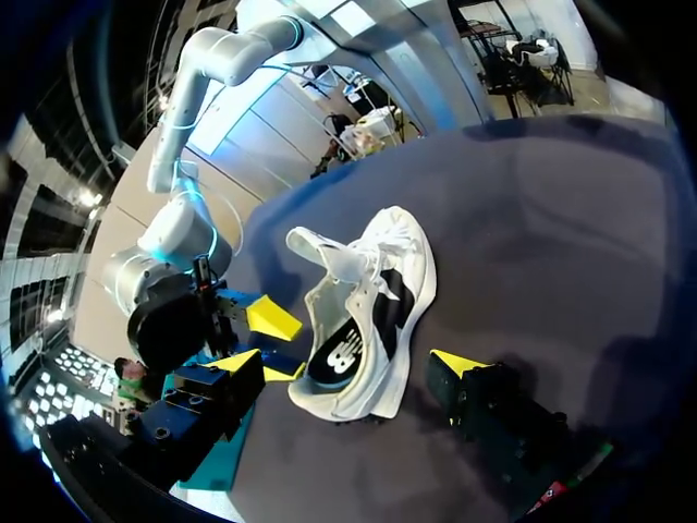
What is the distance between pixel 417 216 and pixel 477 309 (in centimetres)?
18.3

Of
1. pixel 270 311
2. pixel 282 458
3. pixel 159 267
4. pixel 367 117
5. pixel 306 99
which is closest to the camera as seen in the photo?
pixel 270 311

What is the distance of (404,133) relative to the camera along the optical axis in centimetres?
197.5

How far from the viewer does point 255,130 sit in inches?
79.14

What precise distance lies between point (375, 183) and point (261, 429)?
563 millimetres

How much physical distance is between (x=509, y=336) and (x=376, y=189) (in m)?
0.375

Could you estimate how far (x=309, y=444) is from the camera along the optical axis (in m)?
0.273

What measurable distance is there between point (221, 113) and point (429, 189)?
1.919 metres

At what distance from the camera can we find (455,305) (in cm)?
24.8

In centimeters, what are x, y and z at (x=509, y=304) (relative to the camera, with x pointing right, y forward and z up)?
(17.8, 20.4, -4.1)

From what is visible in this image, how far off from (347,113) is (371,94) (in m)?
0.514

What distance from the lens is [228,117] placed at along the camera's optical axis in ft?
4.656

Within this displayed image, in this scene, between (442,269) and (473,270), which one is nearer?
(473,270)

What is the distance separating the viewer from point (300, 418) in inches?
12.20

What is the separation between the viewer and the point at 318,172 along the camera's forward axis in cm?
262.6

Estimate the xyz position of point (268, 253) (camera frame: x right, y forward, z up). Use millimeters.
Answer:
(-234, 664, 41)

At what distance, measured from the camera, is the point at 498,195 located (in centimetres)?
26.6

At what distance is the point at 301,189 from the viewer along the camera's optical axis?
74.1cm

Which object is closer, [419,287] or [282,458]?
[419,287]

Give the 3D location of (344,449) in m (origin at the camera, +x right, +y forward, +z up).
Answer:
(-0.002, 0.238, -0.245)

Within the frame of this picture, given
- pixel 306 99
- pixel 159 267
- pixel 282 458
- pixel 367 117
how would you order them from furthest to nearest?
pixel 306 99
pixel 367 117
pixel 282 458
pixel 159 267

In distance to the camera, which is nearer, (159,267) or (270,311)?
(270,311)

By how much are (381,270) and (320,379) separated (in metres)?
0.131
